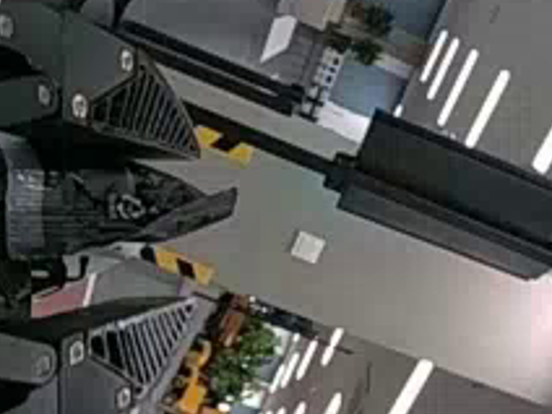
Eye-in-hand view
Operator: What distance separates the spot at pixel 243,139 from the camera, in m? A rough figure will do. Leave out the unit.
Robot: 1.6
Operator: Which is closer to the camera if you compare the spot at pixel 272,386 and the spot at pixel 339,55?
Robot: spot at pixel 272,386
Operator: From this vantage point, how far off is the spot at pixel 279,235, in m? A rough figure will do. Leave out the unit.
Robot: 2.5
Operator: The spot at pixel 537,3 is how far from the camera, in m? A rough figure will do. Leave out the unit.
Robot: 6.0
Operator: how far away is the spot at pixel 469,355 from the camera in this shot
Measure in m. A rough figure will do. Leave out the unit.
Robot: 2.6
